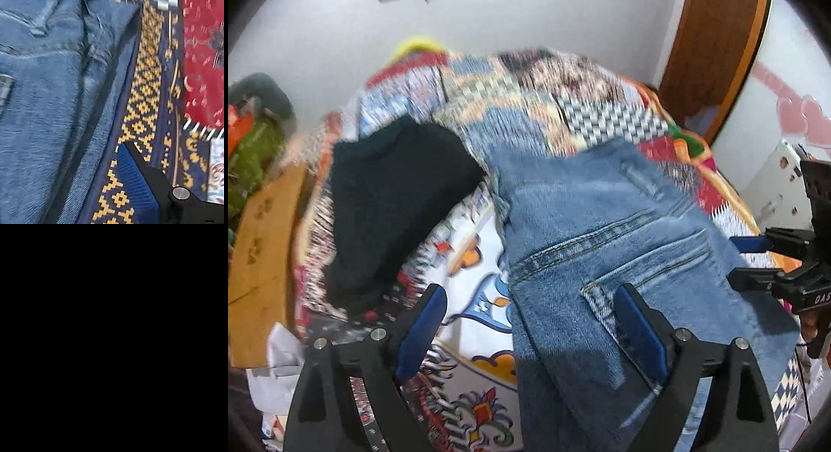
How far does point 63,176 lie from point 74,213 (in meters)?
0.02

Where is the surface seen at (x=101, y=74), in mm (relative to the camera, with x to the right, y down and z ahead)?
(-7, -25, 160)

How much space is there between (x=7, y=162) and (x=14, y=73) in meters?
0.06

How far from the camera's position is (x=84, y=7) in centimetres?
17.8

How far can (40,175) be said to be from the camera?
4.43 inches

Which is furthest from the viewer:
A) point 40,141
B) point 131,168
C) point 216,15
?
point 216,15

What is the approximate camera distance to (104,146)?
0.15 m

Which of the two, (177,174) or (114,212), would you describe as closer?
(114,212)

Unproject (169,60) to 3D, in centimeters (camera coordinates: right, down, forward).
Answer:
(6.0, -5.0, 23.5)

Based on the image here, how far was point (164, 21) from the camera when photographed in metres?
0.28

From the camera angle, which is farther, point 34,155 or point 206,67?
point 206,67

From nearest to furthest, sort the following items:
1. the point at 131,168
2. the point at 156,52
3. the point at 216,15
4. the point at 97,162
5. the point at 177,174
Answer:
the point at 131,168 < the point at 97,162 < the point at 177,174 < the point at 156,52 < the point at 216,15

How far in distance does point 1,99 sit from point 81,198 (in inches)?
2.93

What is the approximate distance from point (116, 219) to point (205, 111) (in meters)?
0.14

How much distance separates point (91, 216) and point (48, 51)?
0.352 ft

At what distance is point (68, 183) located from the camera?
12.8 centimetres

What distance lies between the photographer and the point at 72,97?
0.445 feet

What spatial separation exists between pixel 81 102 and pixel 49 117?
23 millimetres

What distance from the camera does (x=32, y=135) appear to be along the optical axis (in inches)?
4.82

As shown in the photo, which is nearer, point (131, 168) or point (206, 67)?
point (131, 168)

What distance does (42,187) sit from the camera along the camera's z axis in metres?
0.11

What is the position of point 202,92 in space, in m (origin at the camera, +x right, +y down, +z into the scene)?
(0.095, -0.017, 0.233)

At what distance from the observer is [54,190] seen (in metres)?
0.12
